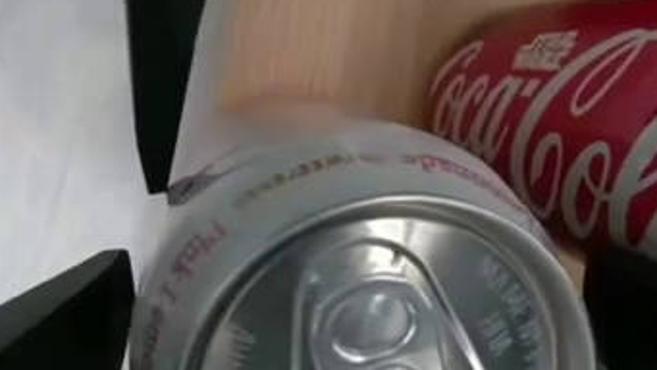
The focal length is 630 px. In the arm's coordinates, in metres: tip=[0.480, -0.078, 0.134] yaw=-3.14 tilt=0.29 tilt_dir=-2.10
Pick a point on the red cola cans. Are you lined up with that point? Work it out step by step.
Red cola cans: pixel (646, 106)
Where the gripper would land: (358, 289)
Error right in the image ≈ 0.043 m
Error up in the image ≈ 0.032 m
Image right, in the arm's axes = (cos(yaw), sin(yaw)) = (cos(-3.14), sin(-3.14)) = (-1.000, -0.002)
Image up, in the arm's axes = (-sin(yaw), cos(yaw)) = (0.002, -1.000)
Move = error right * image right + error up * image up = 0.043 * (-1.000, -0.002) + 0.032 * (0.002, -1.000) = (-0.043, -0.032) m
New position = tip + move = (0.480, -0.078) + (-0.043, -0.032) = (0.437, -0.110) m
Distance to move = sqrt((-0.043)^2 + (-0.032)^2) = 0.054 m
Lined up (within 0.02 m)? 0.054 >= 0.02, so no
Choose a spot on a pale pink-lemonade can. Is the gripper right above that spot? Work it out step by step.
Pale pink-lemonade can: pixel (357, 340)
Where the gripper would land: (358, 289)
Error right in the image ≈ -0.006 m
Error up in the image ≈ 0.000 m
Image right, in the arm's axes = (cos(yaw), sin(yaw)) = (cos(-3.14), sin(-3.14)) = (-1.000, -0.002)
Image up, in the arm's axes = (-sin(yaw), cos(yaw)) = (0.002, -1.000)
Move = error right * image right + error up * image up = -0.006 * (-1.000, -0.002) + 0.000 * (0.002, -1.000) = (0.006, 0.000) m
New position = tip + move = (0.480, -0.078) + (0.006, 0.000) = (0.486, -0.078) m
Distance to move = sqrt(0.006^2 + 0.000^2) = 0.006 m
Lined up (within 0.02 m)? 0.006 < 0.02, so yes
